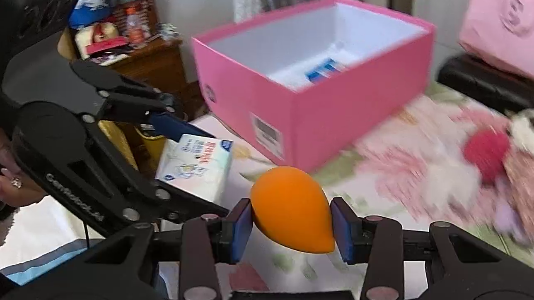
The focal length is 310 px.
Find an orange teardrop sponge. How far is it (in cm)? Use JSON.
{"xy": [291, 206], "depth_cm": 13.7}
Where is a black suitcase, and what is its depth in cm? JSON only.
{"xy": [509, 94], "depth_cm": 71.5}
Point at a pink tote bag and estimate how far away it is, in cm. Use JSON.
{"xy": [514, 27], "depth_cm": 68.7}
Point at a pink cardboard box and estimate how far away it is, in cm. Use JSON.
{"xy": [392, 56], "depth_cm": 33.9}
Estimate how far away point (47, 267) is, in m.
0.47
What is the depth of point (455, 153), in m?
0.36
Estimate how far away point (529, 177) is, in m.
0.22
